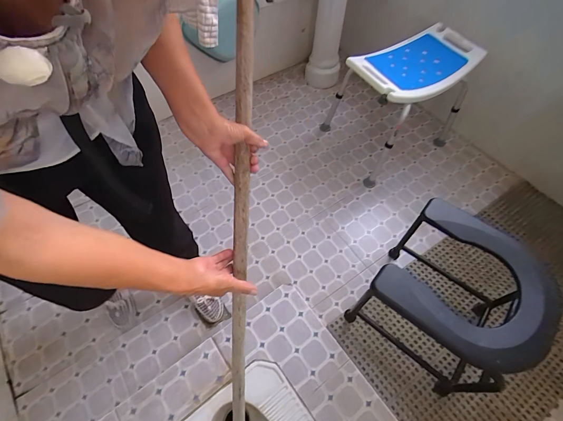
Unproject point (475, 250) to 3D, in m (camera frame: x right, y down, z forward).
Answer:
(0.778, 0.159, 1.185)

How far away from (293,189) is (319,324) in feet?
2.05

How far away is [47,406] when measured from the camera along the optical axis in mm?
895

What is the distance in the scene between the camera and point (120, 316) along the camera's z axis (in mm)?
976

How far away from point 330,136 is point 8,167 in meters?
1.34

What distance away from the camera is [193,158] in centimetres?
142.4

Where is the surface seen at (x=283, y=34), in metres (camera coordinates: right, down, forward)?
(0.014, -1.025, 1.726)

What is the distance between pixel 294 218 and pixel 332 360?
57.2 cm

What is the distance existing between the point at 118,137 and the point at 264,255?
2.605 ft

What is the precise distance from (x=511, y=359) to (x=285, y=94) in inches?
61.08

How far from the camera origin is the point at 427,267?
1138 millimetres

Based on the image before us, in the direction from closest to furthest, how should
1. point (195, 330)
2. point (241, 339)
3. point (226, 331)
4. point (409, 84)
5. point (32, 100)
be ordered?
point (32, 100)
point (241, 339)
point (226, 331)
point (195, 330)
point (409, 84)

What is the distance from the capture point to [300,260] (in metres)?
1.18

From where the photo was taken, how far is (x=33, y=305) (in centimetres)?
104.1

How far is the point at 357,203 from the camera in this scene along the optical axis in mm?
1345

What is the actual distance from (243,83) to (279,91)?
1315 mm

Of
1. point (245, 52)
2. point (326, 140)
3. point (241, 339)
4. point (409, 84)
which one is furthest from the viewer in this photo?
point (326, 140)

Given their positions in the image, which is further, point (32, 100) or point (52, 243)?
point (52, 243)

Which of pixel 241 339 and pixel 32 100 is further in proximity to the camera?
pixel 241 339

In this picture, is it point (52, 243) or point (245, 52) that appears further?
point (245, 52)

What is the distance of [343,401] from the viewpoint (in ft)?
2.75

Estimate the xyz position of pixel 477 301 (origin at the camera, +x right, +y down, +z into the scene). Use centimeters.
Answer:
(70.7, 32.9, 106.5)

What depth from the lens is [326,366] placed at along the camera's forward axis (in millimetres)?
880
